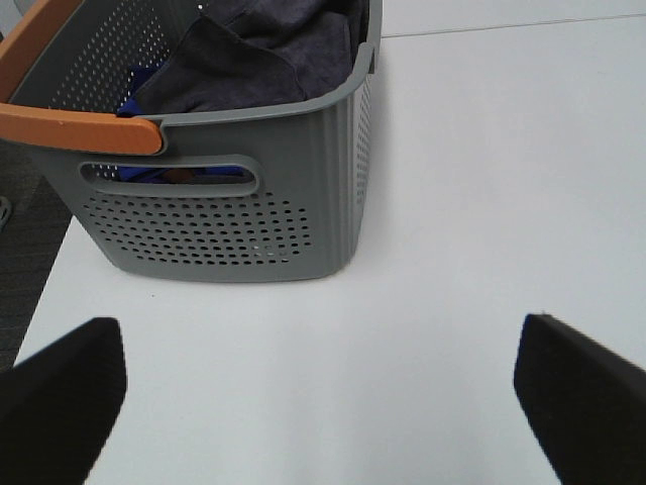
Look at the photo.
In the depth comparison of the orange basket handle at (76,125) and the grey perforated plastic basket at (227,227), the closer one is the orange basket handle.
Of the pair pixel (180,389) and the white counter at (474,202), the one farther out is the white counter at (474,202).
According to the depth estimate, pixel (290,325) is forty-one centimetres from the camera.
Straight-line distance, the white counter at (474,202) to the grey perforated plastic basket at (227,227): twenty-four centimetres.
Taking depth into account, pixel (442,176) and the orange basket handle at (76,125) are thirty-four centimetres apart.
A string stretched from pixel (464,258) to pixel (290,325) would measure sixteen centimetres.
